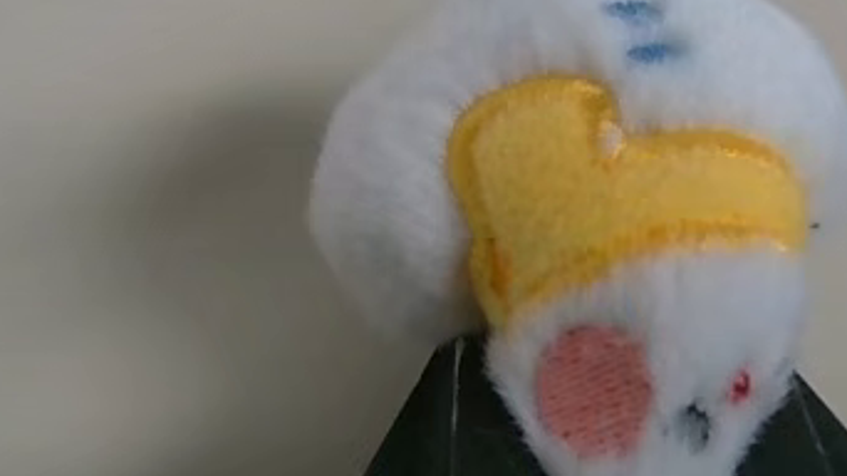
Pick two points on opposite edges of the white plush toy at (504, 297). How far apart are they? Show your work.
True size ≈ 4.2 cm
Edges: (318, 239), (788, 386)
Size in pixels = √((788 - 318)² + (386 - 239)²) = 492 px
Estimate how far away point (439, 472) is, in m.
0.07
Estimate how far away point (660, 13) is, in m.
0.08
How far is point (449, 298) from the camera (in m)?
0.08
